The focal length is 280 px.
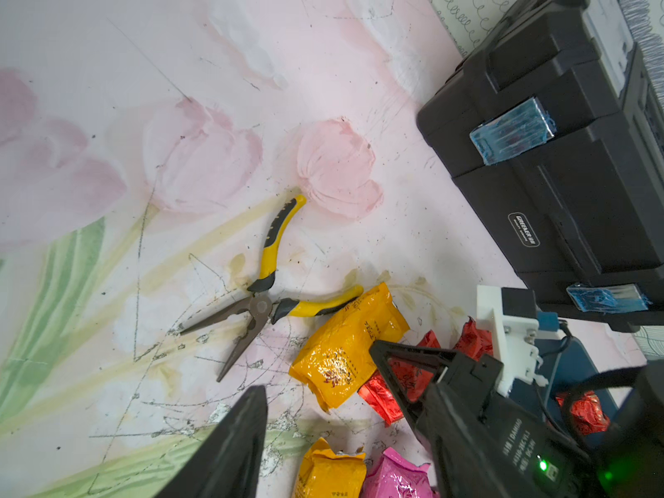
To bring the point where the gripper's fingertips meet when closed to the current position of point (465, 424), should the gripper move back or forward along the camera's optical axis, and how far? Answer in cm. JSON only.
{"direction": "back", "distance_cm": 2.3}

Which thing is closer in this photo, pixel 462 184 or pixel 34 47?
pixel 34 47

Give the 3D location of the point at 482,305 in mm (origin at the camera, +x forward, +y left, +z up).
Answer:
(231, -128, -45)

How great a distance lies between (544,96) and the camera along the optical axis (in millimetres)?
254

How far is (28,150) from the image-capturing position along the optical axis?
0.19m

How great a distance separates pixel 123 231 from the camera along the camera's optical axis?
0.696 feet

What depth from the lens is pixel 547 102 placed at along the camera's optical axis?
25.6 cm

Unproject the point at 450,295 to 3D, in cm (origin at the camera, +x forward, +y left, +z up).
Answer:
(36.4, -15.8, -5.7)

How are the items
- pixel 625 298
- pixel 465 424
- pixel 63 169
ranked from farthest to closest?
1. pixel 625 298
2. pixel 63 169
3. pixel 465 424

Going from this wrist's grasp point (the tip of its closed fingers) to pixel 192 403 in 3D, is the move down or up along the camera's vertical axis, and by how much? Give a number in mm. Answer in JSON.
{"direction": "down", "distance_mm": 60}

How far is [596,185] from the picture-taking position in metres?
0.28

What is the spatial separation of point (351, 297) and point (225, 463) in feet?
0.74

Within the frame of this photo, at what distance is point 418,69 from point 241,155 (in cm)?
29.6

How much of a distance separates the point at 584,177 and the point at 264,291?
0.34m

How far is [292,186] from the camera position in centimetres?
27.9

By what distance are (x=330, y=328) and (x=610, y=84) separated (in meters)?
0.33

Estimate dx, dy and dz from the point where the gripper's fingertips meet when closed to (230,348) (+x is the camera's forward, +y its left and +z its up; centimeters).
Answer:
(13.8, 8.7, -2.7)

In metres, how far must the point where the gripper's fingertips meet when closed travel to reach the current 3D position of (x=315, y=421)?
0.19

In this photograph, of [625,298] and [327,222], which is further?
[625,298]

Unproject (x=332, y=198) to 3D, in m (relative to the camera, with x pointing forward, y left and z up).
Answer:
(0.298, -0.001, 0.051)

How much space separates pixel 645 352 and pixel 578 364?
55.1 cm

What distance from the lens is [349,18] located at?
0.34 metres

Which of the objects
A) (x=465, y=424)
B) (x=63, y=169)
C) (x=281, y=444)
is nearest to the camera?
(x=465, y=424)

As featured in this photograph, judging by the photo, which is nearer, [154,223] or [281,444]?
[154,223]

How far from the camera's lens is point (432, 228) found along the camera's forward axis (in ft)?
1.20

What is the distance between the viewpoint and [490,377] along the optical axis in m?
0.18

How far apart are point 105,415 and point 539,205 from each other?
1.458 feet
